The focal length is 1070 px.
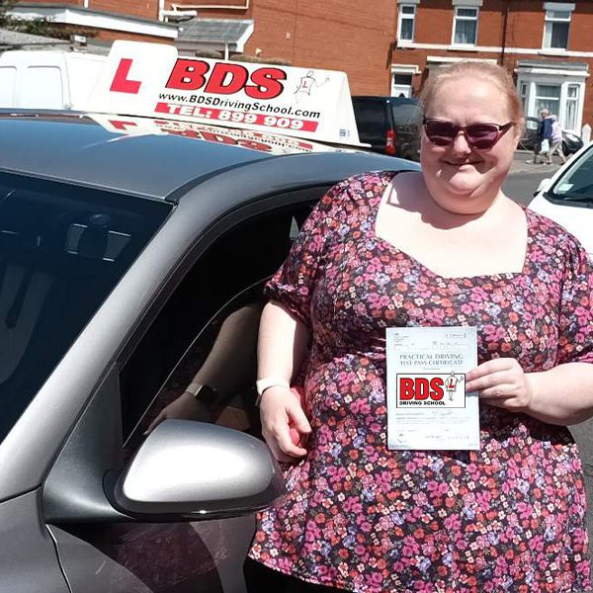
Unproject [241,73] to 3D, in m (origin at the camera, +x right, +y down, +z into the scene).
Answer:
(-0.22, -0.88, 4.21)

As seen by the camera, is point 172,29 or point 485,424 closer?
point 485,424

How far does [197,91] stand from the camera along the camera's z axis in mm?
4172

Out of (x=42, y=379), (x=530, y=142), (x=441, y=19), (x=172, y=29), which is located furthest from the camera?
(x=441, y=19)

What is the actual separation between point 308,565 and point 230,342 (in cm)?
62

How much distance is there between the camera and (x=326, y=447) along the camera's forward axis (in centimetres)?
213

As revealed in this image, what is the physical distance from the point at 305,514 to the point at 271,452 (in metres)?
0.20

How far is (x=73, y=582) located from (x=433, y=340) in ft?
2.65

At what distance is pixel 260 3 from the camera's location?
2991 centimetres

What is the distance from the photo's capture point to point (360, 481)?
6.88ft

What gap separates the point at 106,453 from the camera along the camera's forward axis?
6.24ft

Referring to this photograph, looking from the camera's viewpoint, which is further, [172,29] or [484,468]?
[172,29]

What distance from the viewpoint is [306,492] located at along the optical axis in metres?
2.15

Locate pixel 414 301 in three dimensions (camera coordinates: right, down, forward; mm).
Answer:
(233, 11, 2105)

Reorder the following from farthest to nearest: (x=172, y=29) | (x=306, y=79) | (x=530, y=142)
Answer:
1. (x=530, y=142)
2. (x=172, y=29)
3. (x=306, y=79)

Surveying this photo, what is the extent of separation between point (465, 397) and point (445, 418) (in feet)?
0.18

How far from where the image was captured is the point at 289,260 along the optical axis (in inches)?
91.3

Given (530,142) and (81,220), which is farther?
(530,142)

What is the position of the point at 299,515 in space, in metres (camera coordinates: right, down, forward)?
(0.01, 0.44, 2.15)

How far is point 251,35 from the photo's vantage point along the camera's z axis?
29578 millimetres

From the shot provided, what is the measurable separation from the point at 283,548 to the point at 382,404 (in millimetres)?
364

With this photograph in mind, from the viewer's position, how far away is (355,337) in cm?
215

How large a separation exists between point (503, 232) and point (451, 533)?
0.63 meters
